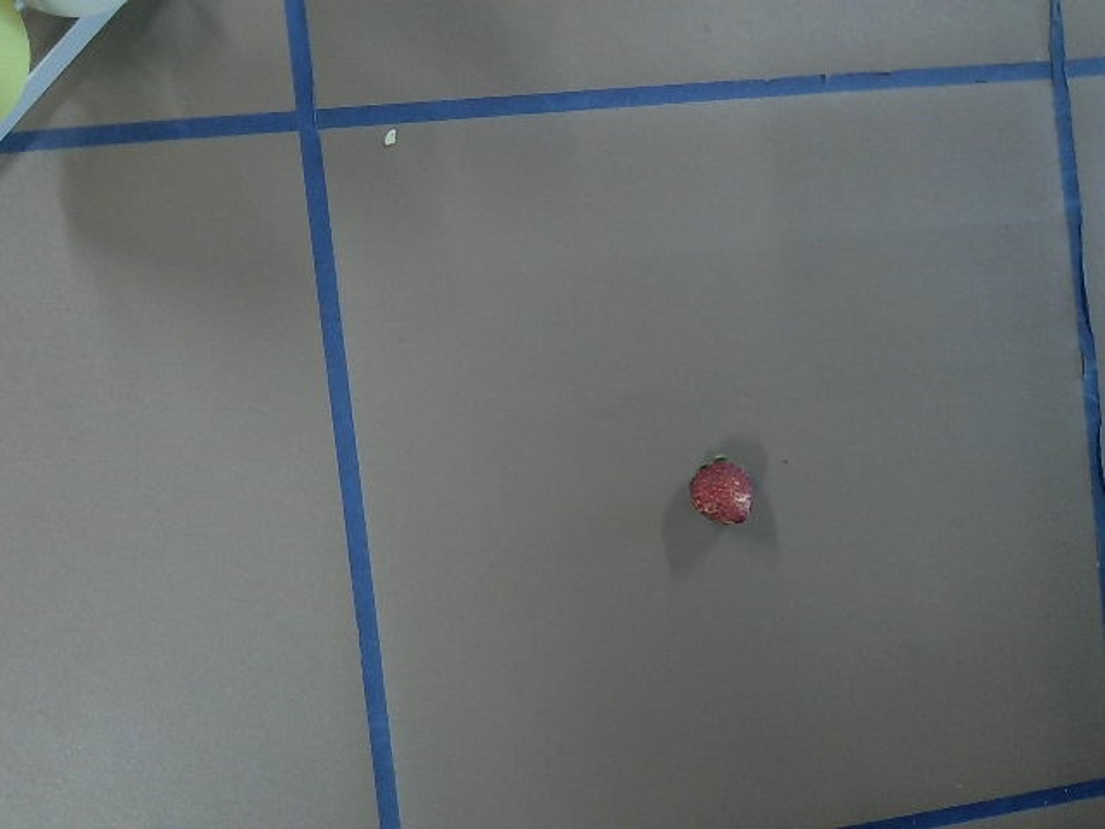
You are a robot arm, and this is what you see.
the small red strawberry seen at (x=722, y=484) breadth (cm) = 3
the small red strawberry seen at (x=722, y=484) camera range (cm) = 39
